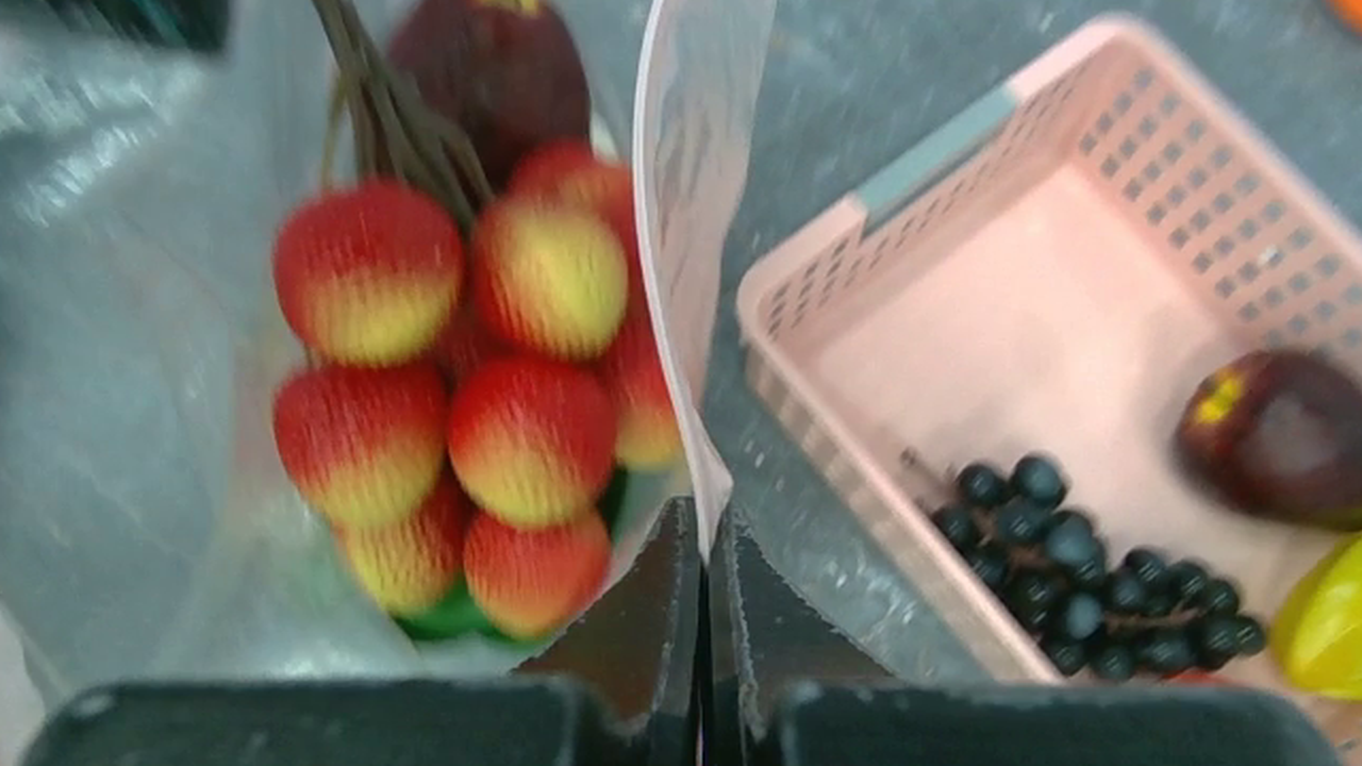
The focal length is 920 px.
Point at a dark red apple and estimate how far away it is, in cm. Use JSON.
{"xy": [1288, 437], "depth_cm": 34.9}
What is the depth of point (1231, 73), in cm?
46.5
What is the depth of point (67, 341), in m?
0.390
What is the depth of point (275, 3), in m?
0.430
